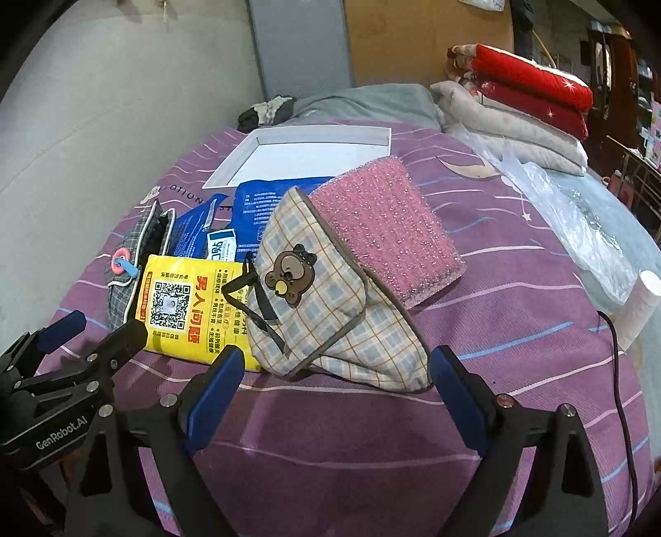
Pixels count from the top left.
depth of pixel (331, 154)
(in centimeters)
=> 40.1 cm
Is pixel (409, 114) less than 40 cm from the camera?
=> no
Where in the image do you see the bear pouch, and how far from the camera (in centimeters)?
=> (314, 305), 11.8 cm
